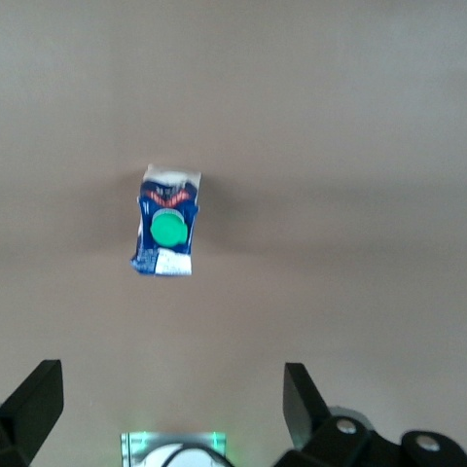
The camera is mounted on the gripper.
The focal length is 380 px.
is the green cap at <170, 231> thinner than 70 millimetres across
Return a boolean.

True

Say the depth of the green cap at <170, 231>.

358 millimetres

